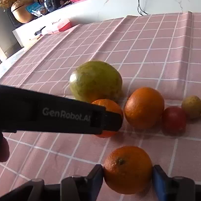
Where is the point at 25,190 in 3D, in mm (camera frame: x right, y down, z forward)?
(-39, 42, 78)

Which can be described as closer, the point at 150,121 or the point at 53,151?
the point at 150,121

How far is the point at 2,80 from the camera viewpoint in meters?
0.52

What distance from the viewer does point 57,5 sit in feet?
6.40

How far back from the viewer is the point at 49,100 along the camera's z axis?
3.59 inches

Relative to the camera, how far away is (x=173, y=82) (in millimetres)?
233

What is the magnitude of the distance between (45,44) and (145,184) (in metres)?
0.58

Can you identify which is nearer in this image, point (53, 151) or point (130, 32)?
point (53, 151)

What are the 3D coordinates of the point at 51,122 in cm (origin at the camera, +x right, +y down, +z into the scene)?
(-2.6, 1.1, 9.3)

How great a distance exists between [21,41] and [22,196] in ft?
8.74

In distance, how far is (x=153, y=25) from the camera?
1.312ft

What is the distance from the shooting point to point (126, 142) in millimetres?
198

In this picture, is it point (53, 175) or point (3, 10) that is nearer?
point (53, 175)

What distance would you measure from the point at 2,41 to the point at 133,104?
9.082 feet

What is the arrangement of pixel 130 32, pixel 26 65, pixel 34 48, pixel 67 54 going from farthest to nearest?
pixel 34 48 > pixel 26 65 > pixel 67 54 > pixel 130 32

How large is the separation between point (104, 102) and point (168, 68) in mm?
126

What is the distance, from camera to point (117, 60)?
1.083 feet

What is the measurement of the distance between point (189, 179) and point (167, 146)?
9.4 centimetres

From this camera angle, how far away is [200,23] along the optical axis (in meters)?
0.34

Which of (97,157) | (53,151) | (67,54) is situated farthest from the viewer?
(67,54)

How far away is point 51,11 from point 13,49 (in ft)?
3.19

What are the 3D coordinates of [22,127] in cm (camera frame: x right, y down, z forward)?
(-3.9, 1.2, 8.4)

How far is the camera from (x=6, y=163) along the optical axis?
250mm
